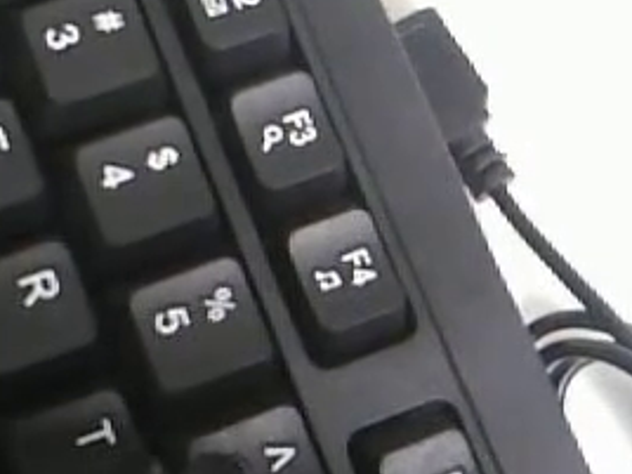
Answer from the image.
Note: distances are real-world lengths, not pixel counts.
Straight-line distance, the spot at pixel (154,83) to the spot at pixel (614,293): 3.0 inches.
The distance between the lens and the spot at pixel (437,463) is 5.5 inches.
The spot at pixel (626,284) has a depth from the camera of 7.0 inches.
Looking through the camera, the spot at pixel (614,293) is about 7.0 inches away.
